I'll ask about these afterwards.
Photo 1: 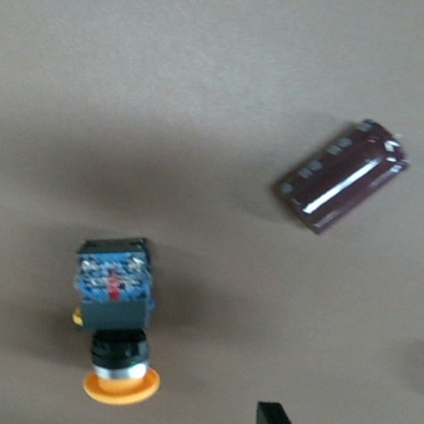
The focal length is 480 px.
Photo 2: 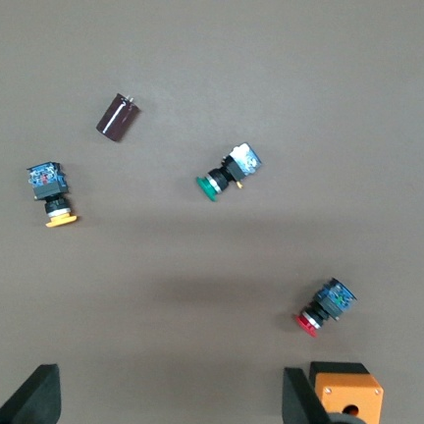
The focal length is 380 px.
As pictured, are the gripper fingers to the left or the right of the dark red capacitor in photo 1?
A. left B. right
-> A. left
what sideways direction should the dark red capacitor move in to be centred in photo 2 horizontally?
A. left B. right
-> B. right
